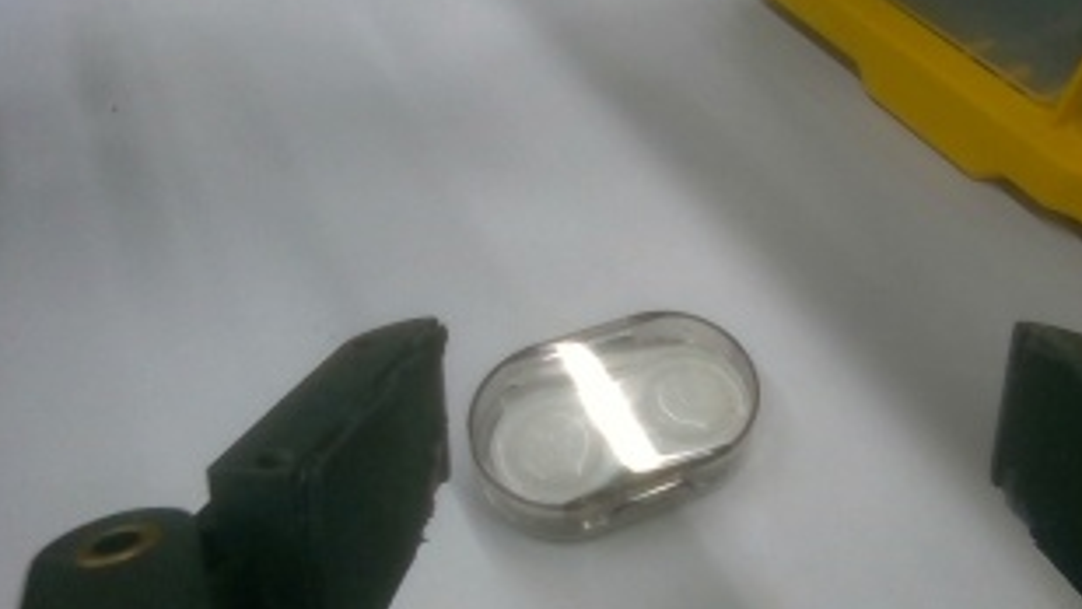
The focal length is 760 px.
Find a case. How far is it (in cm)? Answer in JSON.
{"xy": [614, 421], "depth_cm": 15.8}
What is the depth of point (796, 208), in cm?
22.5
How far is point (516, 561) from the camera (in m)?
0.157
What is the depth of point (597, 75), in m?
0.259
